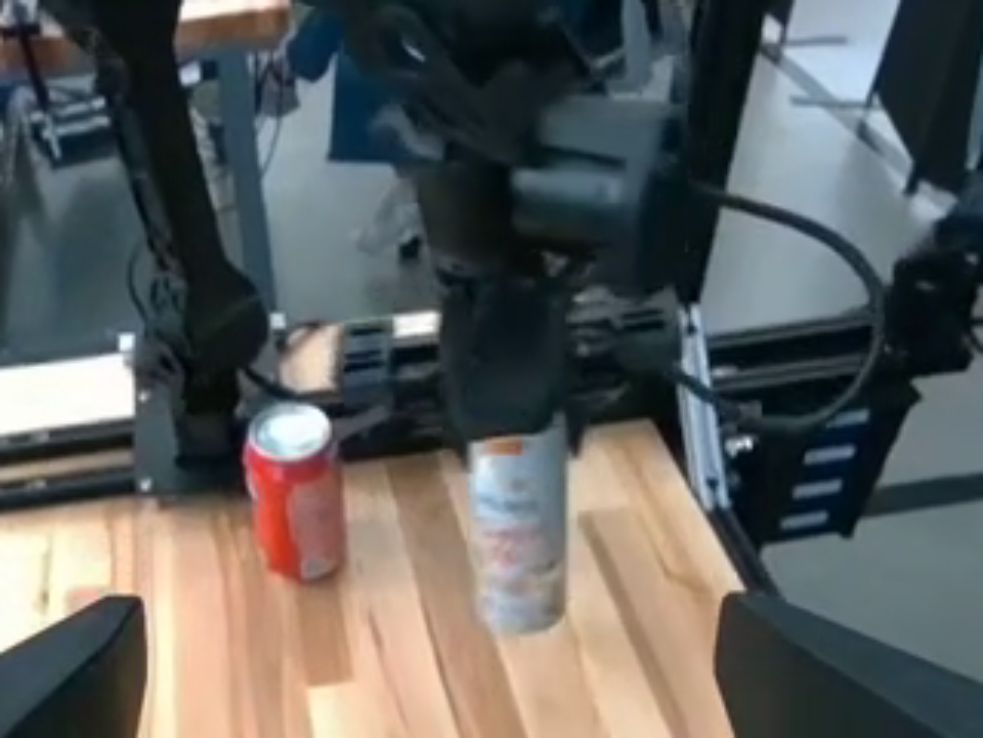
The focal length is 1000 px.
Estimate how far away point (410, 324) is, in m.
0.978
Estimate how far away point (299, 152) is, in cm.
292.2
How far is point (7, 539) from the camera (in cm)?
77.2
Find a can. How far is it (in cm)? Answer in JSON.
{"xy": [293, 441], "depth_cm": 65.5}
